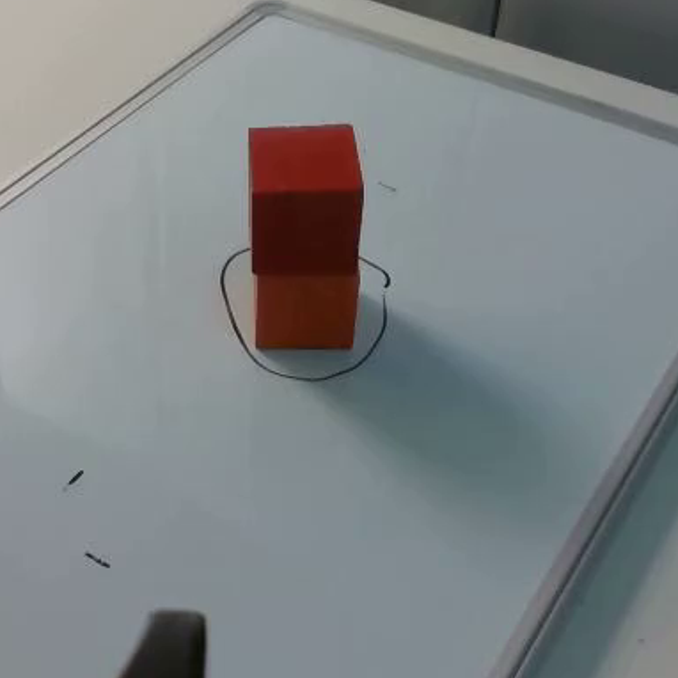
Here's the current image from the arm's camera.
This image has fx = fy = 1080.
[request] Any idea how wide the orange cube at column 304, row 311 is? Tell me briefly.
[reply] I'd put it at 5 centimetres.
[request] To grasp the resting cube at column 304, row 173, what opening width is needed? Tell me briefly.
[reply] Approximately 5 centimetres.
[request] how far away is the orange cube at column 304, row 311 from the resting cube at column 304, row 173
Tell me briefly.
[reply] Estimated: 7 centimetres.
